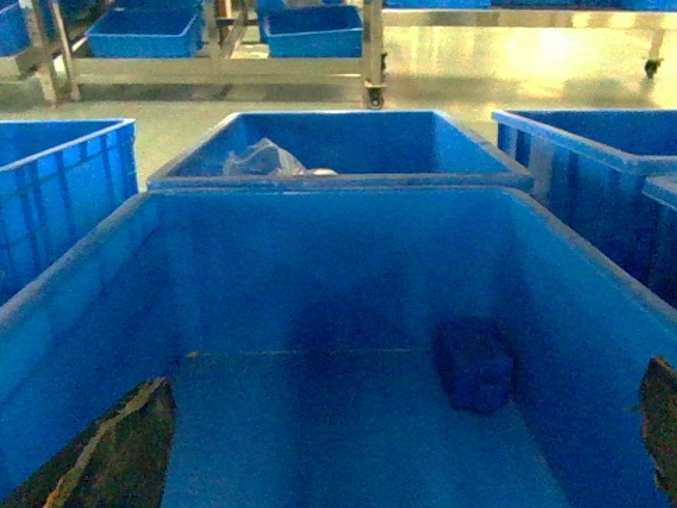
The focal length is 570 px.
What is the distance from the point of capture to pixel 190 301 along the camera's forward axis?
50.8 cm

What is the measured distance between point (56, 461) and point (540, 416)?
374 millimetres

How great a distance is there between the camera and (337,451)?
408 millimetres

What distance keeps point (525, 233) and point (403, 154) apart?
535 mm

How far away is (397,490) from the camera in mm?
373

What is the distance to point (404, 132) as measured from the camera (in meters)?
0.925

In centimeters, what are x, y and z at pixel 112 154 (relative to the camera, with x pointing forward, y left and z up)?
(84.4, 33.2, 14.6)

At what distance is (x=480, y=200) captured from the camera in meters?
0.476

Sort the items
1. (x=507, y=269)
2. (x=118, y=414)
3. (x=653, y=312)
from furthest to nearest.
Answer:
(x=507, y=269), (x=653, y=312), (x=118, y=414)

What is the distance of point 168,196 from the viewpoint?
0.474 m

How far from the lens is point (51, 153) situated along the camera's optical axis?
0.667 metres

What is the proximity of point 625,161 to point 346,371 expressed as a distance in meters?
0.318

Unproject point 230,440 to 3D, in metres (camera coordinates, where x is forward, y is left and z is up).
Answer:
(0.421, 0.081, -0.139)

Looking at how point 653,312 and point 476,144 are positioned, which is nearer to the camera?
point 653,312

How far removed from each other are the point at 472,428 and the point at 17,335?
0.309 m

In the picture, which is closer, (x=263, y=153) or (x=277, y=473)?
(x=277, y=473)

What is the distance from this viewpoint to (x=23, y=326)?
0.271 m

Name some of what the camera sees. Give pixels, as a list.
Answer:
- large blue bin (314, 206)
